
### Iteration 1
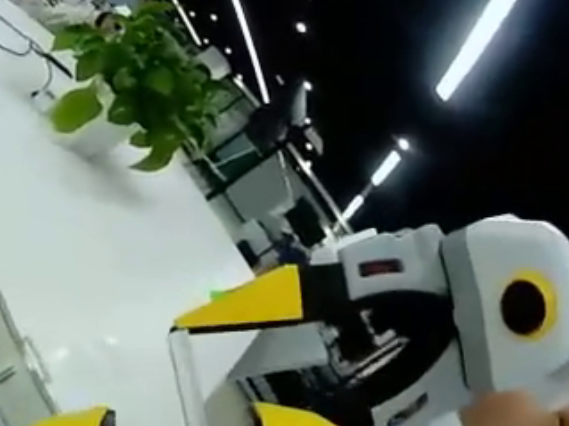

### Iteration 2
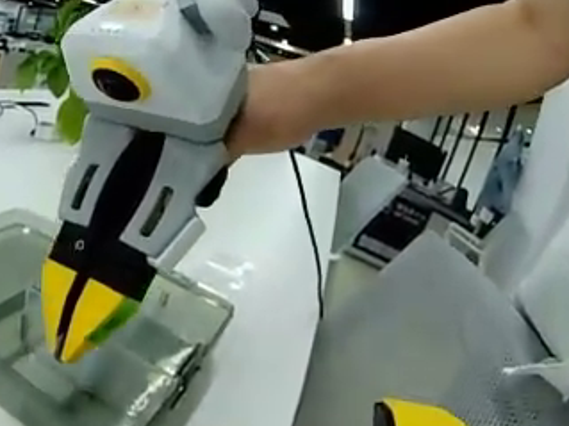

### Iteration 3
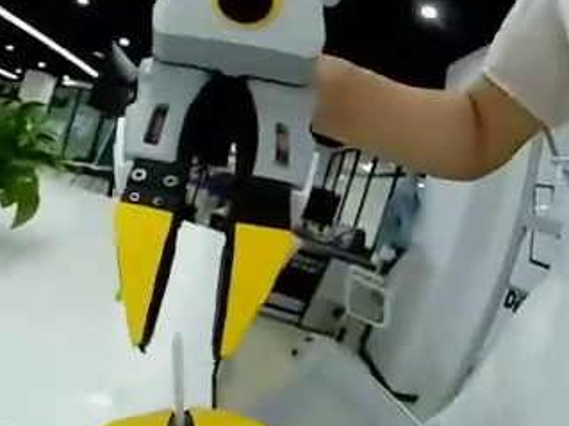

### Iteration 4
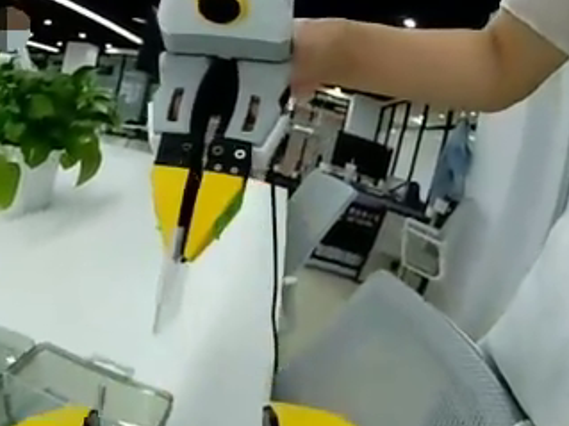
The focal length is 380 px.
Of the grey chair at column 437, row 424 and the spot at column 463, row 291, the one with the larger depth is the spot at column 463, row 291.
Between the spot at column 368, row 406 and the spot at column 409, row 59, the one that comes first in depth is the spot at column 368, row 406.
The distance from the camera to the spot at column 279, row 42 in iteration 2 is 17.5 feet.
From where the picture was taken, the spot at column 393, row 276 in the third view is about 9.3 feet away.
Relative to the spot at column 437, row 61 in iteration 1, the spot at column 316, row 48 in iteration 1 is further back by 4.5 feet.
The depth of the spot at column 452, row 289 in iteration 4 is 8.1 feet.
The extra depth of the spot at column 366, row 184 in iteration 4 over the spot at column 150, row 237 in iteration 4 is 8.9 feet.
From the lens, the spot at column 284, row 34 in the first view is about 15.4 feet away.
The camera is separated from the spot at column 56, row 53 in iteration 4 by 14.6 feet.
